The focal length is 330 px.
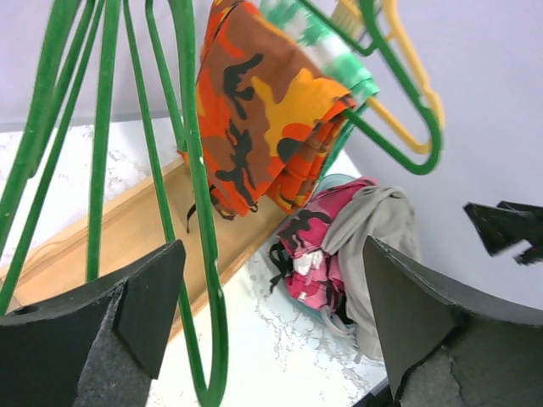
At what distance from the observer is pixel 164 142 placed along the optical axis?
0.733m

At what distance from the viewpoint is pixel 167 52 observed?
26.55 inches

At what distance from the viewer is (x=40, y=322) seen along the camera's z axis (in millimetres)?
60

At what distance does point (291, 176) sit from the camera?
49.6 centimetres

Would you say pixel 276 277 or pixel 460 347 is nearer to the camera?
pixel 460 347

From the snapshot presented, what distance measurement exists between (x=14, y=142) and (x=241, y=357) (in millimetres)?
562

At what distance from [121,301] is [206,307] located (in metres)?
0.520

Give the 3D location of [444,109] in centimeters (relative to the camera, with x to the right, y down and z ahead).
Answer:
(38.9, -22.1, 76.6)

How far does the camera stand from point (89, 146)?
0.654 meters

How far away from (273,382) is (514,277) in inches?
22.76

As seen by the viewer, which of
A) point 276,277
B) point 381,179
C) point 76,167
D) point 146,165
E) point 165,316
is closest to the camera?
point 165,316

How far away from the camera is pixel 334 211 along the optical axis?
59.4 centimetres

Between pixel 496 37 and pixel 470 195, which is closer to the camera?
pixel 496 37

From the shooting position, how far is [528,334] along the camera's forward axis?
0.169 feet

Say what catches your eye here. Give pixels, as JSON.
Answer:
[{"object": "empty green hanger", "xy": [204, 212]}]

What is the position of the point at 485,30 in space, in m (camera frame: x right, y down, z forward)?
(0.423, -0.352, 0.666)

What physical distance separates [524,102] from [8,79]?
0.947 m

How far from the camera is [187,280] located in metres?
0.586
